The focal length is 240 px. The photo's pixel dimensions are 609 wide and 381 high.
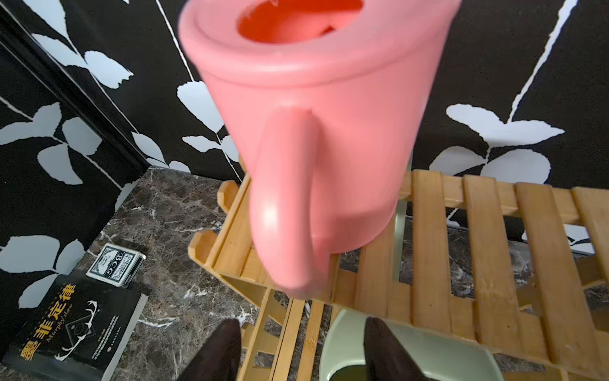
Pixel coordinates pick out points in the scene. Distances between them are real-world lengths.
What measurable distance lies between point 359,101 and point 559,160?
1.231 ft

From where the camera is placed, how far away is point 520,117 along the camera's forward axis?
0.27 metres

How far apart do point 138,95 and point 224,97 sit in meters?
0.48

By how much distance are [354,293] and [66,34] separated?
1.806 feet

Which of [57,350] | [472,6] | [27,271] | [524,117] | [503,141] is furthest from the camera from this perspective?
[27,271]

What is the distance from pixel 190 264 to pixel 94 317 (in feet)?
0.58

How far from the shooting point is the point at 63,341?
0.41 m

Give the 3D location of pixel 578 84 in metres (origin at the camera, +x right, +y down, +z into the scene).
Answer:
(0.259, -0.094, 0.233)

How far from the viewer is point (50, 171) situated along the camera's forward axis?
468mm

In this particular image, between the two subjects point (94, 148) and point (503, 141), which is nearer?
point (503, 141)

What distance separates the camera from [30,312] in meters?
0.47

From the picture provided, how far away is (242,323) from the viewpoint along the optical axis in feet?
1.31

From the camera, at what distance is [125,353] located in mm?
397

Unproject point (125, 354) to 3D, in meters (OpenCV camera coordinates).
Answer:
(-0.301, 0.256, 0.397)

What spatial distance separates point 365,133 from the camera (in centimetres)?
7.4

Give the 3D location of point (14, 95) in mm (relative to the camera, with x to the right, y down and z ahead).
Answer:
(-508, -156, 408)

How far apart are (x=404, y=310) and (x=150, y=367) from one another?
0.44m

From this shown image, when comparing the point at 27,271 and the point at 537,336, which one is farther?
the point at 27,271

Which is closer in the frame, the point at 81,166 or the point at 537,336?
the point at 537,336

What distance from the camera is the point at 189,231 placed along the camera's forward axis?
1.666 ft

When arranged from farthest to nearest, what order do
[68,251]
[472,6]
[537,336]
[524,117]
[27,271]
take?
[68,251], [27,271], [524,117], [472,6], [537,336]

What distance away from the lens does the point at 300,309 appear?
379 mm

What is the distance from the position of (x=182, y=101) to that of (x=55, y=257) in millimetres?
425
